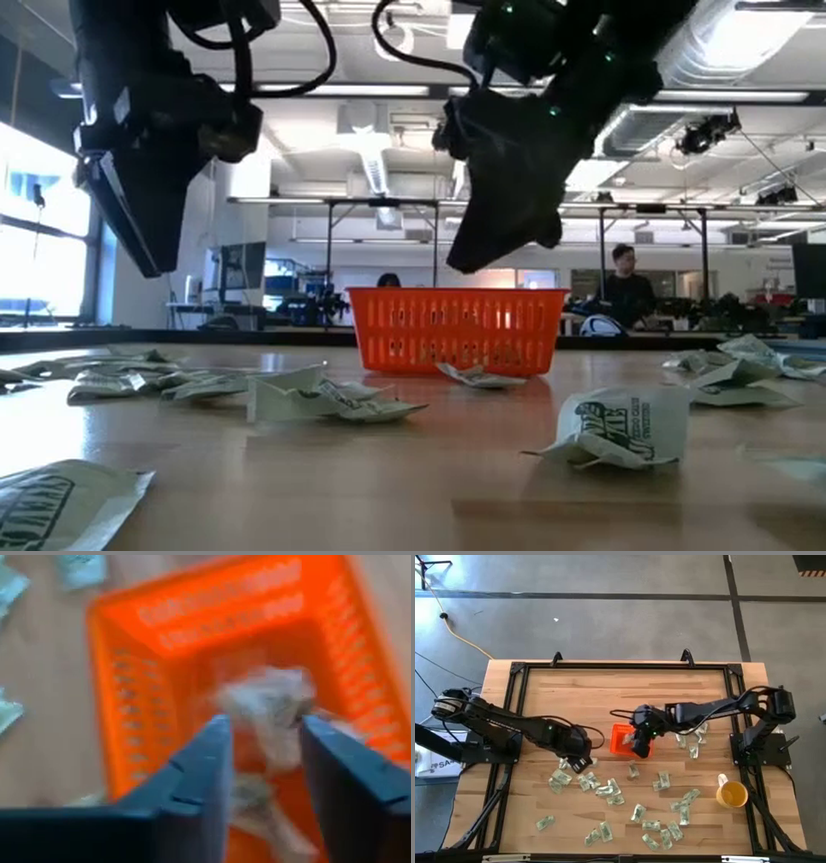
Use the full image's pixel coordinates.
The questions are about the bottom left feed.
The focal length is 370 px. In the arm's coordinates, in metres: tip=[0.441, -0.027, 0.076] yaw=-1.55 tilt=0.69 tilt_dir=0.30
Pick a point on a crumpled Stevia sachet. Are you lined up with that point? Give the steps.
Crumpled Stevia sachet: pixel (266, 703)
Going straight down, the gripper lands at: (290, 749)
Offset right in the picture ≈ -0.010 m
Offset up in the picture ≈ 0.019 m
Picture right, in the arm's axes = (cos(yaw), sin(yaw)) = (cos(-1.55), sin(-1.55)) = (0.021, -1.000)
Picture up, in the arm's axes = (-sin(yaw), cos(yaw)) = (1.000, 0.021)
Move = offset right × picture right + offset up × picture up = -0.010 × (0.021, -1.000) + 0.019 × (1.000, 0.021) = (0.019, 0.010) m
Goal = tip + move = (0.441, -0.027) + (0.019, 0.010) = (0.460, -0.017) m
Distance to move = √(0.019² + 0.010²) = 0.021 m
Lined up (within 0.02 m)? 0.021 ≥ 0.02, so no
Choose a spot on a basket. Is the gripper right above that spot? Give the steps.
Basket: pixel (209, 589)
Going straight down, the gripper lands at: (290, 749)
Offset right in the picture ≈ -0.031 m
Offset up in the picture ≈ 0.068 m
Picture right, in the arm's axes = (cos(yaw), sin(yaw)) = (cos(-1.55), sin(-1.55)) = (0.021, -1.000)
Picture up, in the arm's axes = (-sin(yaw), cos(yaw)) = (1.000, 0.021)
Move = offset right × picture right + offset up × picture up = -0.031 × (0.021, -1.000) + 0.068 × (1.000, 0.021) = (0.067, 0.032) m
Goal = tip + move = (0.441, -0.027) + (0.067, 0.032) = (0.508, 0.005) m
Distance to move = √(0.067² + 0.032²) = 0.074 m
Lined up (within 0.02 m)? 0.074 ≥ 0.02, so no
